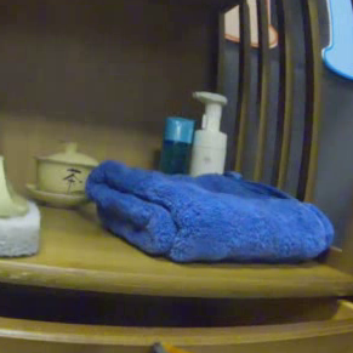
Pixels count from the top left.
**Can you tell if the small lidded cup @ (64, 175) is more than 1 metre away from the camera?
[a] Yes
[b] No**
[b] No

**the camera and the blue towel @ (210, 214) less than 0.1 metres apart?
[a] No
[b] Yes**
[a] No

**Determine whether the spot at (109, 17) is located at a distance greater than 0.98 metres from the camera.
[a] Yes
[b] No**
[b] No

